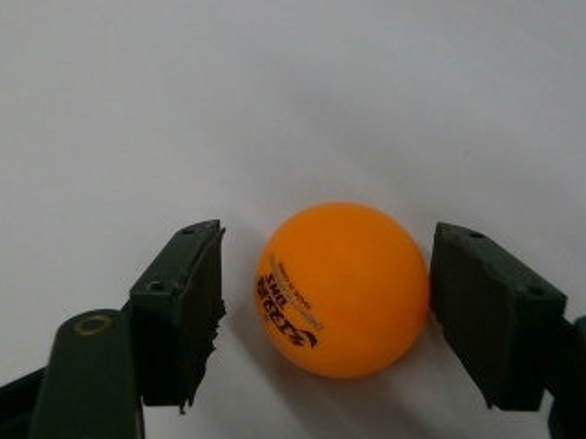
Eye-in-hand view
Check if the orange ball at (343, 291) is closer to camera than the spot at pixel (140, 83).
Yes
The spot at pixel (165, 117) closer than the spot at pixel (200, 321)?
No
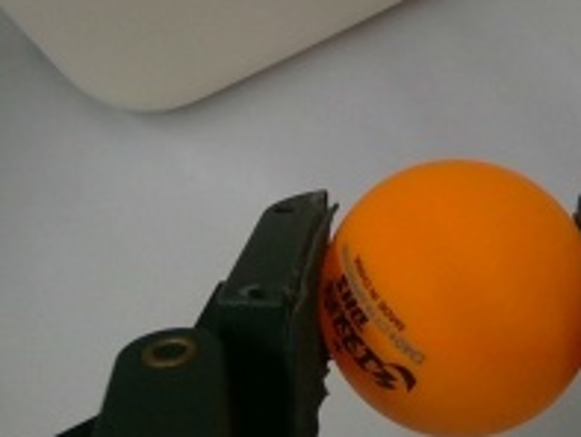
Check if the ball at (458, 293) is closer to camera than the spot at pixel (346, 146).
Yes
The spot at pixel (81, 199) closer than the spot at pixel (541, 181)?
No
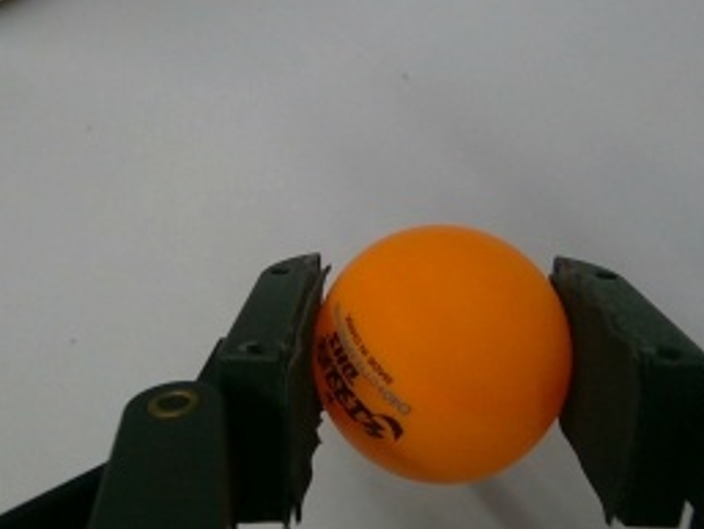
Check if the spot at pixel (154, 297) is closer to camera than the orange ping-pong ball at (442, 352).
No
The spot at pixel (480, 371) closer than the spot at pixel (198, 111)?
Yes
